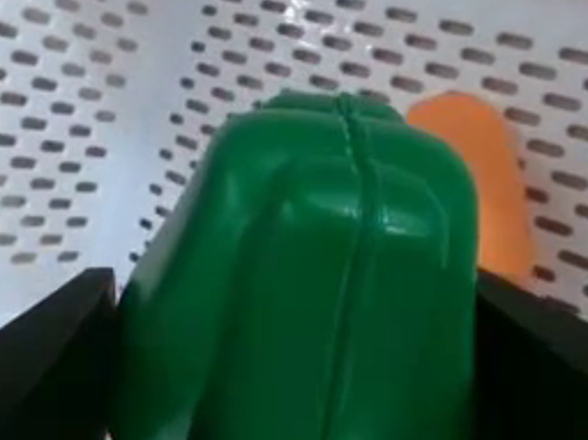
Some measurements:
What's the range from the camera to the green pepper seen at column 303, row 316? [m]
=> Roughly 0.082 m.
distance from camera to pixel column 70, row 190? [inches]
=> Roughly 8.3 in.
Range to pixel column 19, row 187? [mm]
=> Roughly 196 mm.
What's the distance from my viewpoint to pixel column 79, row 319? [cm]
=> Roughly 8.5 cm.
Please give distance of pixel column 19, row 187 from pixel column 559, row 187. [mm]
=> Roughly 136 mm.
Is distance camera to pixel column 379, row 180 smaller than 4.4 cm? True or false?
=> False.
